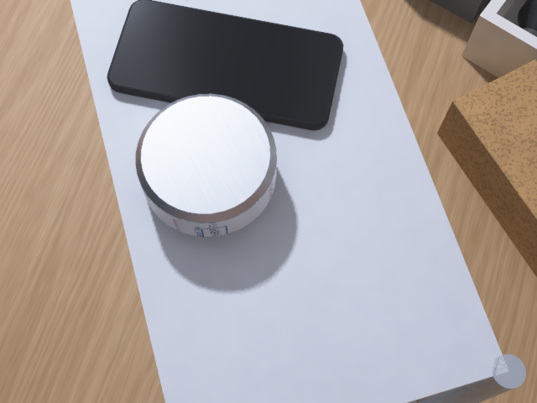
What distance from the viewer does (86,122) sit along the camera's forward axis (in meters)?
0.798

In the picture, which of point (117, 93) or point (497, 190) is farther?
point (497, 190)

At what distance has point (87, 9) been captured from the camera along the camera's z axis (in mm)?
524

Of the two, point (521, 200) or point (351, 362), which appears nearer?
point (351, 362)

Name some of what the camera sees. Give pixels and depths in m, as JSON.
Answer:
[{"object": "can", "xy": [206, 164], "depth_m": 0.444}]

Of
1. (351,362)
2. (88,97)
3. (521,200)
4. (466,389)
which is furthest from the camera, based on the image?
(88,97)

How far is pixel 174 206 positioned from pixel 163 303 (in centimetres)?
6.1

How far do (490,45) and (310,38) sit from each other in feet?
1.147

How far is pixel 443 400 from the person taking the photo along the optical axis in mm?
556

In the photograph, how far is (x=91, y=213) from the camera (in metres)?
0.761

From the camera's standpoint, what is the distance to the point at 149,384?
2.296 feet

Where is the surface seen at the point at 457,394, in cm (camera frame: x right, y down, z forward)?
(13.0, 13.2, 51.5)

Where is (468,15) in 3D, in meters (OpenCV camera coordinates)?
(0.223, -0.207, 0.836)

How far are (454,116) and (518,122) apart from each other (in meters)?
0.060

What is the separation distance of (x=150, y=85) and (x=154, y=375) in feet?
1.049

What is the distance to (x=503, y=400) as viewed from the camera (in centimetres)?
69.7

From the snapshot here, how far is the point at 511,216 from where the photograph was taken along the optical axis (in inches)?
28.67

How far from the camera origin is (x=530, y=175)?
2.301 ft
